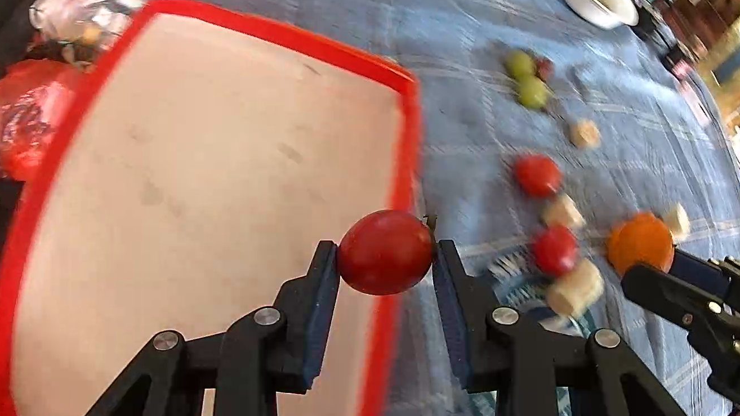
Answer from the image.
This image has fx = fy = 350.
Toward the red tomato near (386, 260), the red-rimmed tray near (408, 83) must move in the image in this vertical direction: down.
Pushing the red tomato near (386, 260) to the red-rimmed tray near (408, 83) moves it, in depth from the camera, farther
